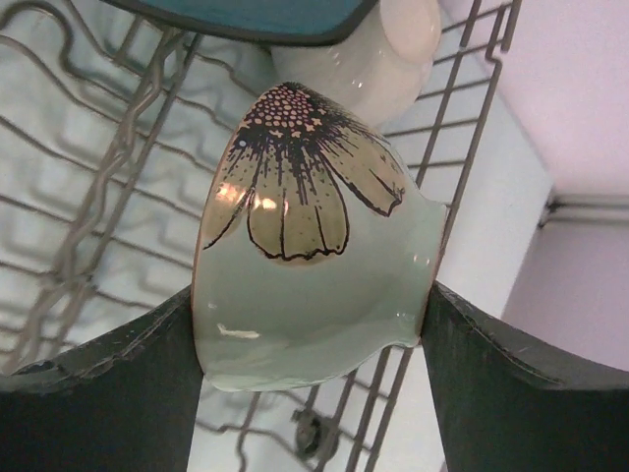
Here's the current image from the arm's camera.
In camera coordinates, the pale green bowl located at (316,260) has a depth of 0.12 metres.
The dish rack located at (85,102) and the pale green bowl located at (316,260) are 0.17 metres apart.
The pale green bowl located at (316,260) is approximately 0.07 metres in width.
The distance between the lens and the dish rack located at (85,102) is 0.22 metres.
